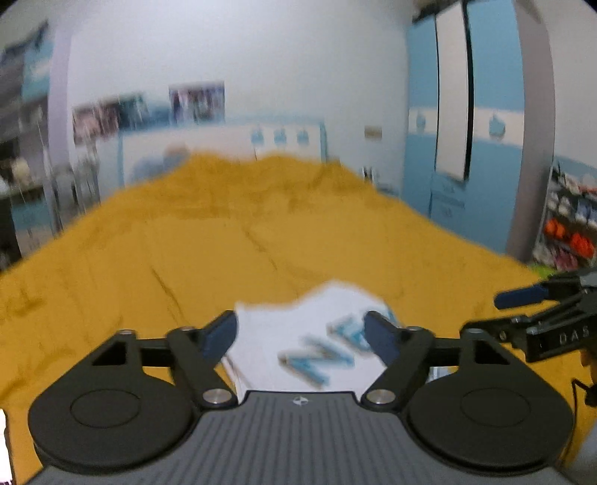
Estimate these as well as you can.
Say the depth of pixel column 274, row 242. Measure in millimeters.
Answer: Maybe 756 mm.
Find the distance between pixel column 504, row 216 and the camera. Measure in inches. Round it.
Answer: That's 53 in.
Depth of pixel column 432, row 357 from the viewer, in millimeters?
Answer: Pixel column 432, row 357 sits about 85 mm away.
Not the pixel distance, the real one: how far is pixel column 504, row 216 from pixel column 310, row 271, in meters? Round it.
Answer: Best guess: 1.45 m.
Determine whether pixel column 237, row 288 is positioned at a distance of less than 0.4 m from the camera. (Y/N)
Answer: N
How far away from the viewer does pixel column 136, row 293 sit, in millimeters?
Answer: I'd say 499 mm.
